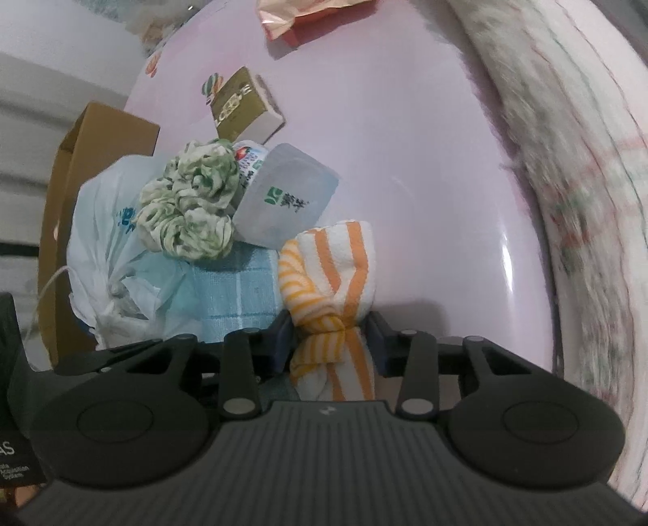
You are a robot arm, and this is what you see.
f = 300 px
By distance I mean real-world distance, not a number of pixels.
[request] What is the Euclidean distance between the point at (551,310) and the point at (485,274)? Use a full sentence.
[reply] A straight line from the point at (551,310) to the point at (485,274) would be 42 millimetres long.
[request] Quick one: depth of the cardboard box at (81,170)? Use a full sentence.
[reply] The depth of the cardboard box at (81,170) is 260 millimetres.
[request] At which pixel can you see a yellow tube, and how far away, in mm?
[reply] No yellow tube in view, so I can't say.
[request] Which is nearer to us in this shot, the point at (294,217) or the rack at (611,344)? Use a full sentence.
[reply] I don't see the rack anywhere in the frame.
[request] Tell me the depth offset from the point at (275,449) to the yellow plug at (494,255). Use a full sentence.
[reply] The camera can't see the yellow plug from here.
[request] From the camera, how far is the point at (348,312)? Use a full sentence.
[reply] The point at (348,312) is at a depth of 130 millimetres.
